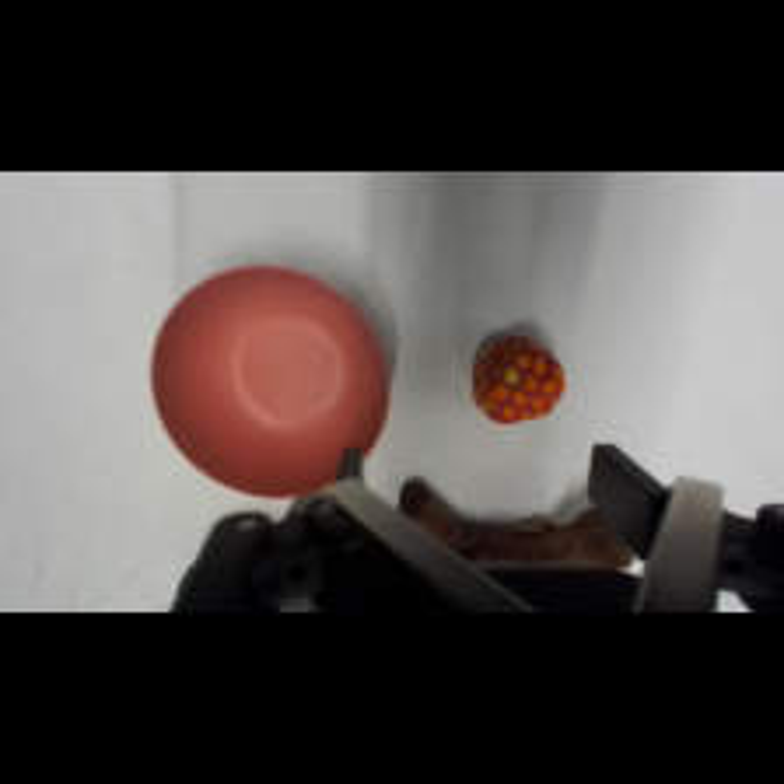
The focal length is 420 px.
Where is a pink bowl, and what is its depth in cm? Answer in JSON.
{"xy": [267, 379], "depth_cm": 36.0}
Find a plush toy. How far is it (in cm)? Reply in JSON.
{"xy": [509, 533], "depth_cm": 38.8}
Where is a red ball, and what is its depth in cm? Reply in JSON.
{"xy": [519, 379], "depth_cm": 29.9}
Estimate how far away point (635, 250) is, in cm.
32.7
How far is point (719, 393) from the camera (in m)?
0.354
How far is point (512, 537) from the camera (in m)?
0.383
